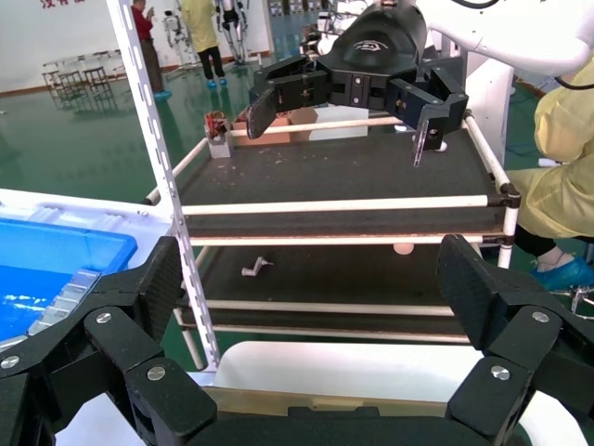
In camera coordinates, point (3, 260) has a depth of 551 mm.
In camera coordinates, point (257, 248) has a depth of 1697 mm.
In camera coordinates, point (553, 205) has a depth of 1352 mm.
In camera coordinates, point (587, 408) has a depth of 100 mm.
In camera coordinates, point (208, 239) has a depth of 1209 mm.
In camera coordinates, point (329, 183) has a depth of 1348 mm.
